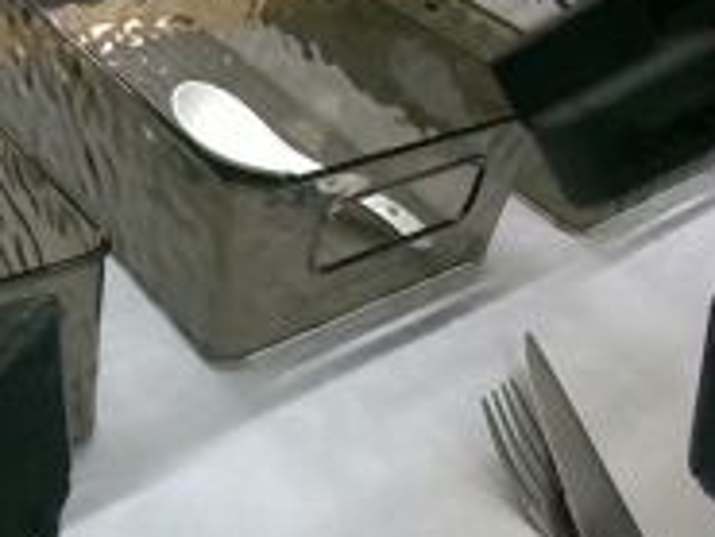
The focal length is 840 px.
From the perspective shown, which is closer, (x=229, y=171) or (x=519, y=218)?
(x=229, y=171)

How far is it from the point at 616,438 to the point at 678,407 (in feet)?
0.124

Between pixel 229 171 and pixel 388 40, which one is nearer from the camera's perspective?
pixel 229 171

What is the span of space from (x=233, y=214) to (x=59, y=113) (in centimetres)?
11.5

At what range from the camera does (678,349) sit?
35.9 cm

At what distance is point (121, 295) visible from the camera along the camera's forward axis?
30.9 cm

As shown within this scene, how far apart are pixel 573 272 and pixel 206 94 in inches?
7.88

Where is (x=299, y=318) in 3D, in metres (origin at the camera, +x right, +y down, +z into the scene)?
(-0.021, 0.018, 0.305)

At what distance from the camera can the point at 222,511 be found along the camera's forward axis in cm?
24.7

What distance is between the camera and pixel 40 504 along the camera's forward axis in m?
0.085

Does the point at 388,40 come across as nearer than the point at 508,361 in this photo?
No

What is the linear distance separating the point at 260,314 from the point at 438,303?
89 millimetres

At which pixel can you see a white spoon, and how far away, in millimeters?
(245,125), 411 millimeters

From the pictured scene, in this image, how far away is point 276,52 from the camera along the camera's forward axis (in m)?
0.459

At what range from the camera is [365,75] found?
0.412m

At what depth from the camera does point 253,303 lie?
0.923 ft

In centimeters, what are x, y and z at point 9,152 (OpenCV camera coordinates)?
(-10.6, -3.5, 25.0)

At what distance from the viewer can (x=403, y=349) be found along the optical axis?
0.321 meters
